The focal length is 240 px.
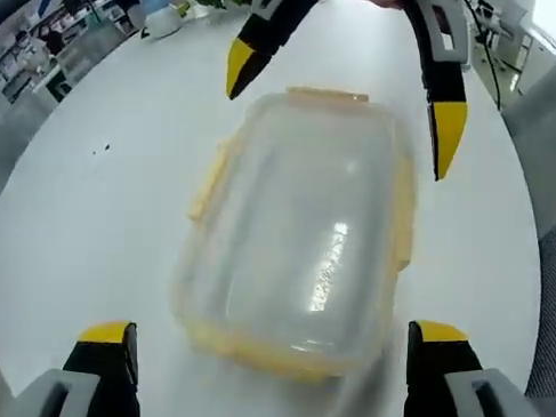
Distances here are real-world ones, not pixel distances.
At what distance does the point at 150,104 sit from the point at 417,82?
414 millimetres

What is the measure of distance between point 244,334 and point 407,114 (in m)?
0.280

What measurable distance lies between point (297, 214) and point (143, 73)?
0.494 m

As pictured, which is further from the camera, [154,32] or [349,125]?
[154,32]

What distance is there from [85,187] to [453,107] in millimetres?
414

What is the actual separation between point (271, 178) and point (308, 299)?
0.112m

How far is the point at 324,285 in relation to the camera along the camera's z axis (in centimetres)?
16.9

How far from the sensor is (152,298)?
0.182 metres

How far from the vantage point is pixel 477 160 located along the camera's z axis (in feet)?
0.654

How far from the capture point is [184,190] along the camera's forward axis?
9.10 inches

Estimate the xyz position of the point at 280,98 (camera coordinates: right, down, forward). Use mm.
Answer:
(2, -135, 278)

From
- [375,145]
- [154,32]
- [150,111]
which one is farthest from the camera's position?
[154,32]

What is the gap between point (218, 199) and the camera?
8.63 inches

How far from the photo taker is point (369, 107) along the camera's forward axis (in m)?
0.252

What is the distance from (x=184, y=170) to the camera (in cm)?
24.4

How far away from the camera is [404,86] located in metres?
0.269

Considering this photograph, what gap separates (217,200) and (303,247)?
9.0cm

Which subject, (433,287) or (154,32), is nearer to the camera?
(433,287)

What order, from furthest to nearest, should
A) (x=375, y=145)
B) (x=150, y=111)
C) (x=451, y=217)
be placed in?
(x=150, y=111), (x=375, y=145), (x=451, y=217)

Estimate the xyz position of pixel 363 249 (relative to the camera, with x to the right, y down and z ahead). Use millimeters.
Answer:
(66, 32, 177)

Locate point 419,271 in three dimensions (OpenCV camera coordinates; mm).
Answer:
(110, 49, 161)

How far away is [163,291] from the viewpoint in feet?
0.601
